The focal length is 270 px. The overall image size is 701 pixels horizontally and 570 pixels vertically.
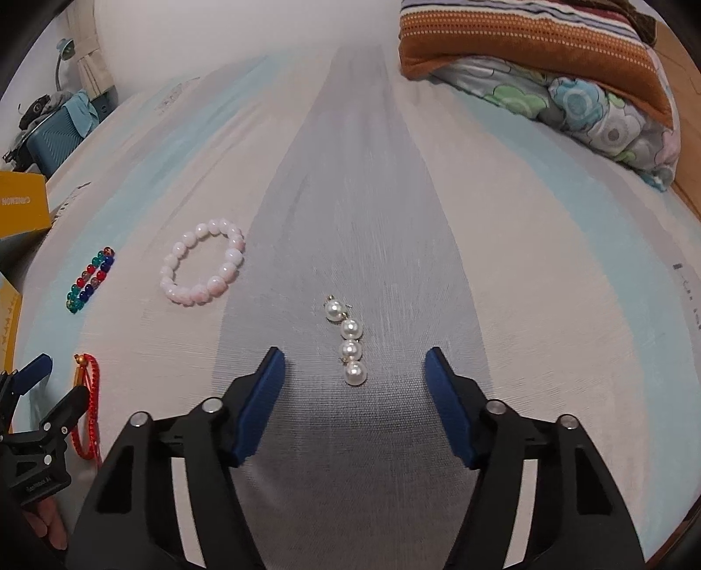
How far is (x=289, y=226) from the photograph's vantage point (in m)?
0.190

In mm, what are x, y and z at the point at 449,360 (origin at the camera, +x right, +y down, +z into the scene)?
(48, 39, 132)

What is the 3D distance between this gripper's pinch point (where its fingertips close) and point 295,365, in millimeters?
33

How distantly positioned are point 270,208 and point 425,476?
0.209m

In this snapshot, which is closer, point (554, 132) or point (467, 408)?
point (467, 408)

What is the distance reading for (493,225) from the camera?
192 mm

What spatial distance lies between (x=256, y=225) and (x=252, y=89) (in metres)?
0.512

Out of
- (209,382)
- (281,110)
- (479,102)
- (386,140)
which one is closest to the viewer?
(209,382)

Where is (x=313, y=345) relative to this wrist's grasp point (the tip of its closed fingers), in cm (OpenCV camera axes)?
(-2.4, -0.5, 0.8)

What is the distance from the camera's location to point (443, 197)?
211mm

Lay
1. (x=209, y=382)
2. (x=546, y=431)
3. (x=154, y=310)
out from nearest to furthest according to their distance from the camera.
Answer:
1. (x=546, y=431)
2. (x=209, y=382)
3. (x=154, y=310)

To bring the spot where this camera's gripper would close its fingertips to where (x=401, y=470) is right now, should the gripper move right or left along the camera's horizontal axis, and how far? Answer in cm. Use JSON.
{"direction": "right", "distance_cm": 1.9}

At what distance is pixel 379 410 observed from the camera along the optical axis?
119 mm

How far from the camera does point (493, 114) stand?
1.276 ft

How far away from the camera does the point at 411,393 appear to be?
123mm

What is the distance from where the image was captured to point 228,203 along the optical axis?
212mm

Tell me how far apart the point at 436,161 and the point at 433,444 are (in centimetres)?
25.1

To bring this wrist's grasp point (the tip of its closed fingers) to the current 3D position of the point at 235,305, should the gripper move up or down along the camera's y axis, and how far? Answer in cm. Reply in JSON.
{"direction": "up", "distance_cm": 2.5}

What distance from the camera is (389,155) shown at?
254 millimetres

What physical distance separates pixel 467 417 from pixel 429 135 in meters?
0.324

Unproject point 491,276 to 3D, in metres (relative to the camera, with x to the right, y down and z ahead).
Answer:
(0.088, -0.007, 0.163)

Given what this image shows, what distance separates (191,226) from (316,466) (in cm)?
20.4

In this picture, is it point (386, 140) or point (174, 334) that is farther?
point (386, 140)

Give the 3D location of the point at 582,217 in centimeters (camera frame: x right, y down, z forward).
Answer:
(23.8, -7.2, 20.6)

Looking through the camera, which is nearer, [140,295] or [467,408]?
[467,408]

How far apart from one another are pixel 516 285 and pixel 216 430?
181 millimetres

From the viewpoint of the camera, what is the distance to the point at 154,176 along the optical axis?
0.266 m
